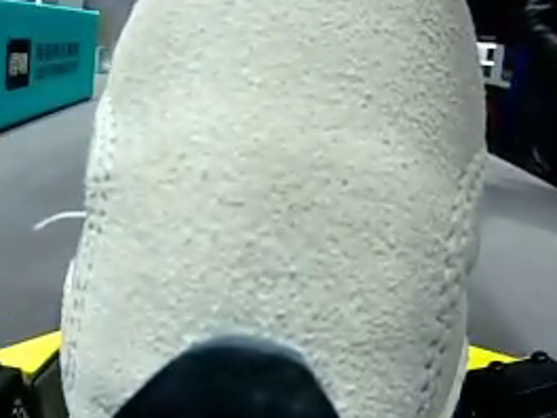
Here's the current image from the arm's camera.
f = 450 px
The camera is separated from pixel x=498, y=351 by 6.5 inches.
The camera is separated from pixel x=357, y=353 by 2.0 inches.
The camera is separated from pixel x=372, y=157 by 2.1 inches.
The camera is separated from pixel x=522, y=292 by 8.5 inches.
